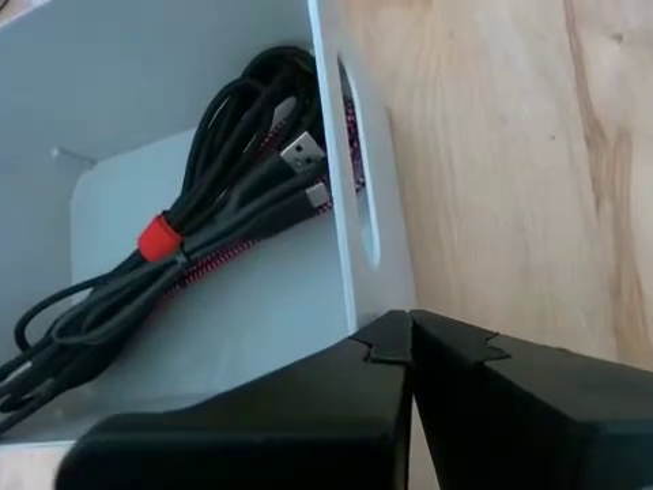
Query: Tell me how far into the scene point 68,293 sits, measured from the camera. In m, please.
Result: 0.212 meters
Query: How far is point 116,187 to point 370,364 (m)?
Result: 0.212 meters
Query: What's the z-distance of point 8,146 from the camera (m)?
Result: 0.212 meters
Query: Estimate how far from the lens point 419,181 is. In m, please.
Result: 0.174 meters
